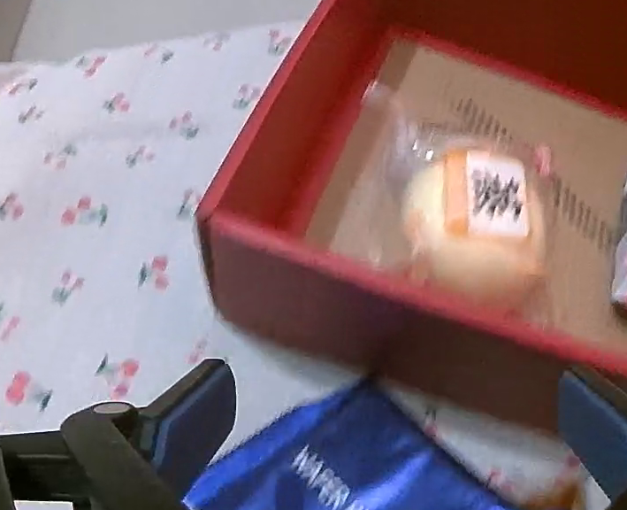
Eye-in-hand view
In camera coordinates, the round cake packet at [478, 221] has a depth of 222 millimetres.
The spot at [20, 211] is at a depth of 255 millimetres.
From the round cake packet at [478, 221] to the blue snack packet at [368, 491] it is 98 millimetres.
